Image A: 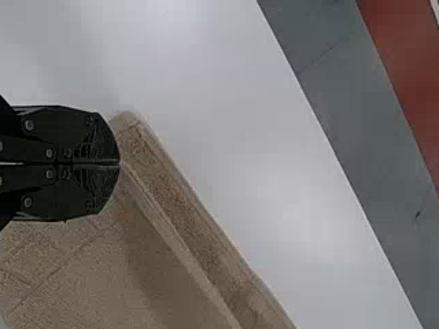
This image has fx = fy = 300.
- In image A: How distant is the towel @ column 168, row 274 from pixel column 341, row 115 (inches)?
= 63.5
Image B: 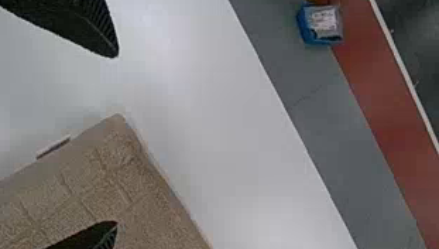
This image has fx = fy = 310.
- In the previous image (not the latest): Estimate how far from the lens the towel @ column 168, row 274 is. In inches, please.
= 10.6
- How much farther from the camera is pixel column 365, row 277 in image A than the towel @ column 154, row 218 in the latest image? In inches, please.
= 6.2
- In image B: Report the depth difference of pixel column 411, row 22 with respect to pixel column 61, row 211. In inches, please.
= 106.1
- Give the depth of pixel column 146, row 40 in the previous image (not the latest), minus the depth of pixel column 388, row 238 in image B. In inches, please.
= -61.6
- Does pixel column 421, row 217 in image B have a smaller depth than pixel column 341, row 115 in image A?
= no
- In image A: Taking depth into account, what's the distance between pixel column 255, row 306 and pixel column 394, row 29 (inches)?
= 88.5
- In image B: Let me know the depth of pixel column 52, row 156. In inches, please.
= 9.4
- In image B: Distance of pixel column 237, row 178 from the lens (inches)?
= 12.7
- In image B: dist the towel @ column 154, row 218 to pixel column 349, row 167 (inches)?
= 69.0
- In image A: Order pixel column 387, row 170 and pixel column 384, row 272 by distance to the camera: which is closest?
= pixel column 384, row 272
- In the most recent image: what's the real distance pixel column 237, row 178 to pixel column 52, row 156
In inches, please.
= 6.8
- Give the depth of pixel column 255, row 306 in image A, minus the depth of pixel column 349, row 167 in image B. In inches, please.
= -57.8
